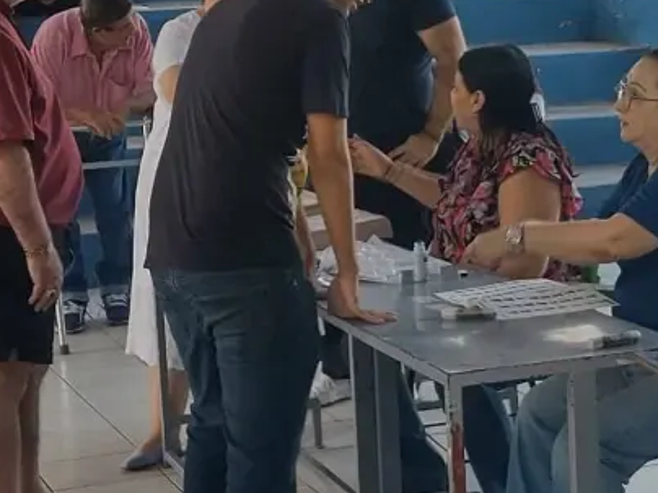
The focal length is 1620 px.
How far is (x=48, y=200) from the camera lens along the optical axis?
13.4ft

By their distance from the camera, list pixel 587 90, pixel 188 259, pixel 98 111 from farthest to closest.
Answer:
1. pixel 587 90
2. pixel 98 111
3. pixel 188 259

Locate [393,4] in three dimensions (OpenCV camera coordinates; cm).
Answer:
(20, -75, 498)

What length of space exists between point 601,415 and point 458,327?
14.6 inches

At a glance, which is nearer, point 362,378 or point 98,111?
point 362,378

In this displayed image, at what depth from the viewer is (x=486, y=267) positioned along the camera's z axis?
3.89 meters

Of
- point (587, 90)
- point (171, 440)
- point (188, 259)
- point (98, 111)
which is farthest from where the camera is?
point (587, 90)

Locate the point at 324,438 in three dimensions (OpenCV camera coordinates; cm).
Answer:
(-1, 62, 525)

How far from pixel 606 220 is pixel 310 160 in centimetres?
66

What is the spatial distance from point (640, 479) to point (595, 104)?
4.73 metres

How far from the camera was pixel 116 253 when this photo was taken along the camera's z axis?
7.43 meters

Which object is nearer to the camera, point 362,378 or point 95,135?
point 362,378

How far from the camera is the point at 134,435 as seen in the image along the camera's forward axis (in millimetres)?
5429

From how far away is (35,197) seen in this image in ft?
12.7

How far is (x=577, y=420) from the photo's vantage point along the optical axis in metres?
2.94

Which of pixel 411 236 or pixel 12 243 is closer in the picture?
pixel 12 243

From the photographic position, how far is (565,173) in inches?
152

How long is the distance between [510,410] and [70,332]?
2896mm

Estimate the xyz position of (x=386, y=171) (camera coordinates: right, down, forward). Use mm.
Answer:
(156, -202, 4355)

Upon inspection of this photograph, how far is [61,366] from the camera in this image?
6.44 meters

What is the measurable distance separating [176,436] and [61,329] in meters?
1.83

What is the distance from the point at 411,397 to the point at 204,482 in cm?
95

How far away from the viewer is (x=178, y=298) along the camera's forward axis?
3374mm
